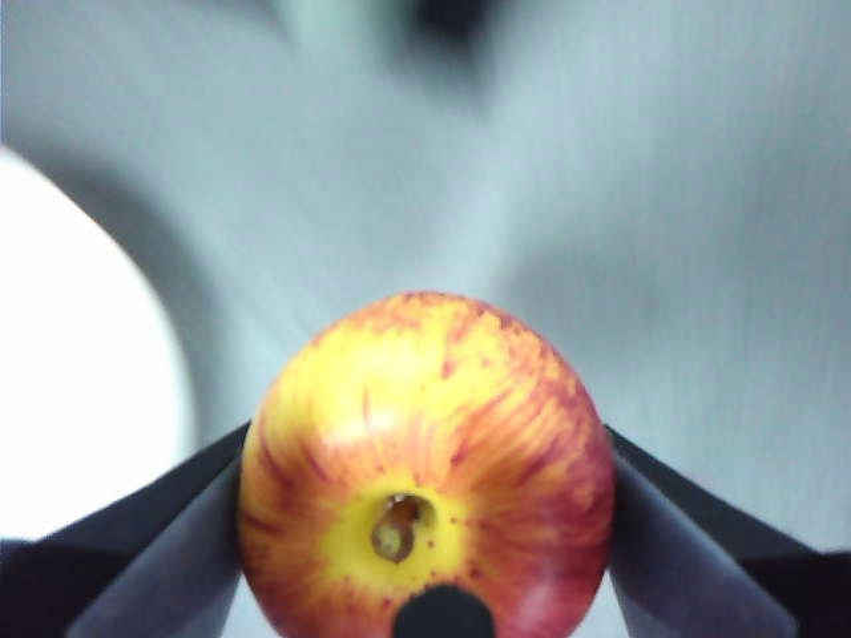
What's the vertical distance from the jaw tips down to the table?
Approx. 4.2 inches.
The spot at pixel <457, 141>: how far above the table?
Approx. 0.0 inches.
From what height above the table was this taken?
Approx. 9.5 inches.
